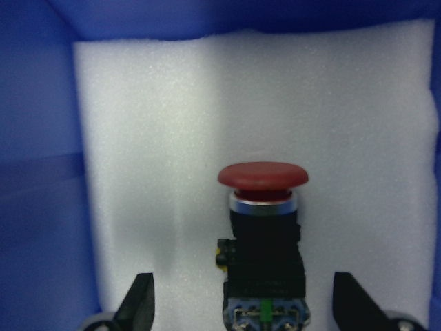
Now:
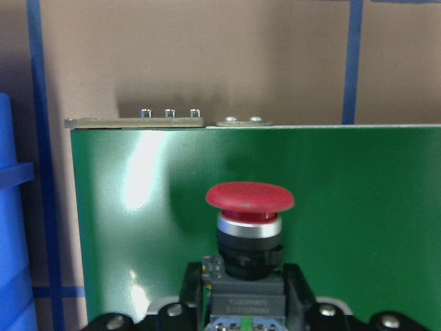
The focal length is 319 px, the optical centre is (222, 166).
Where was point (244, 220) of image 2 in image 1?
moved
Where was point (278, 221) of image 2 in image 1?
moved
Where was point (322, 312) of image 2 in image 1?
on the gripper
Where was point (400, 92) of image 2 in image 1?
out of view
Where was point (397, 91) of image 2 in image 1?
out of view
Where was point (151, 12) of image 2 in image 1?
out of view
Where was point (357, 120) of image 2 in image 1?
out of view
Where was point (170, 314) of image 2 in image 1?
on the gripper
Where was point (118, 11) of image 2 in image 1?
out of view
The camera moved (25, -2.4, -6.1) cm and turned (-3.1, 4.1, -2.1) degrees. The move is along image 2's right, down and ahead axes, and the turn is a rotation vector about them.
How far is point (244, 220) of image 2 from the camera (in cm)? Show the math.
In image 1: it moved, so can't triangulate
Estimated depth ≈ 14.0 cm
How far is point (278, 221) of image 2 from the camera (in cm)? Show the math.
In image 1: it moved, so can't triangulate
Estimated depth ≈ 14.2 cm
